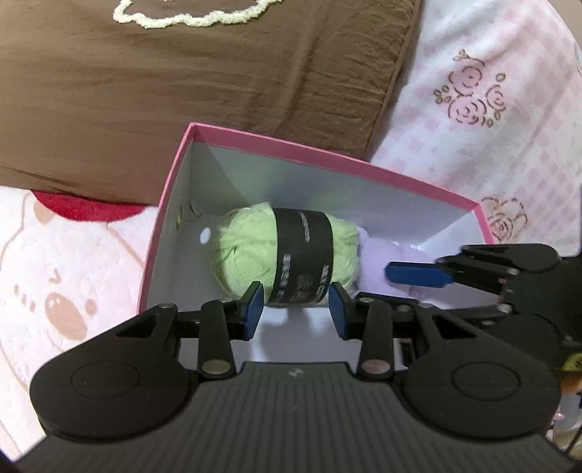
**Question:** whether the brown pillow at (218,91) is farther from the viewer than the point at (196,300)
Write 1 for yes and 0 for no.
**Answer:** 0

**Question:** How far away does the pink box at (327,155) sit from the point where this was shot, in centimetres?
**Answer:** around 18.3 cm

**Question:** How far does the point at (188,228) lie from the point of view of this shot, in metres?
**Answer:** around 0.231 m

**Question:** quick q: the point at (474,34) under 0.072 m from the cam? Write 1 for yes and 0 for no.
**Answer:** 0

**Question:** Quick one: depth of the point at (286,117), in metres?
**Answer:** around 0.191 m

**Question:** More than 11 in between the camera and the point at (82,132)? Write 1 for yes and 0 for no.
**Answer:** 0

